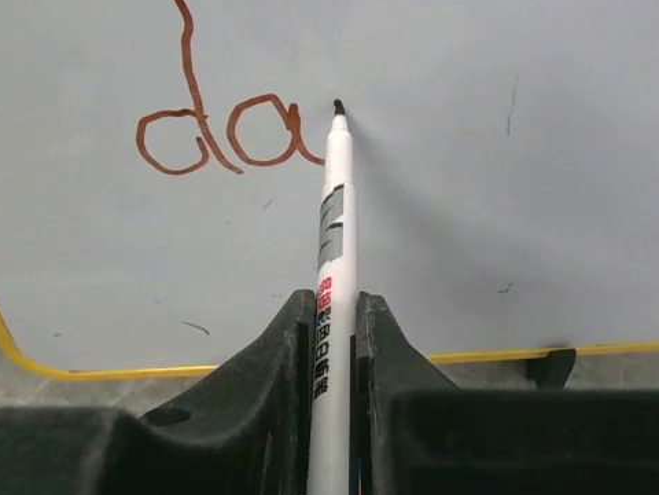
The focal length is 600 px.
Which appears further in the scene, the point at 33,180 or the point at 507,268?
the point at 507,268

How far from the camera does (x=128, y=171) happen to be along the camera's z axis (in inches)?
7.85

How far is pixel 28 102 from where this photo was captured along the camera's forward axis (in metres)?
0.18

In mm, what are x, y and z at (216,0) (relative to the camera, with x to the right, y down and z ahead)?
(-31, -67, 163)

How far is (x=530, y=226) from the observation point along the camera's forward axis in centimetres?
22.8

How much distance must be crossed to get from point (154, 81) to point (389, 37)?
0.231ft

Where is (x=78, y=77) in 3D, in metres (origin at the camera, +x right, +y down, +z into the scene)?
(-0.072, -0.049, 0.176)

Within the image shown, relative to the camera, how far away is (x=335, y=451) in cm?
10.7

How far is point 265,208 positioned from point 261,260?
26 mm

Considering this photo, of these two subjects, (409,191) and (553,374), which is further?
(553,374)

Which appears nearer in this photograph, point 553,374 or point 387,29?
point 387,29

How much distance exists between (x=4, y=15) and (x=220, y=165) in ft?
0.24

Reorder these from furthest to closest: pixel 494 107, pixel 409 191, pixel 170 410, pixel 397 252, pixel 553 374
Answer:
pixel 553 374 > pixel 397 252 > pixel 409 191 > pixel 494 107 > pixel 170 410

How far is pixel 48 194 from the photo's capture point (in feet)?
0.67

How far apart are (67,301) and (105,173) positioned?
67 mm

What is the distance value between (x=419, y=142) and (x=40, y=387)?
8.57 inches

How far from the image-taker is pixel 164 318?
0.25m

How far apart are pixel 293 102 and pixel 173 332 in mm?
121

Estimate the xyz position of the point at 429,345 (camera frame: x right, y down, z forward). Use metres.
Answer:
(0.047, 0.046, 0.277)

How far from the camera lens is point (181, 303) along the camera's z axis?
245 mm

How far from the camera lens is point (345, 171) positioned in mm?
164

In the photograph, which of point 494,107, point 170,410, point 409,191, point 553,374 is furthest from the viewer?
point 553,374

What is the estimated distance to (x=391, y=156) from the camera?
0.20 meters
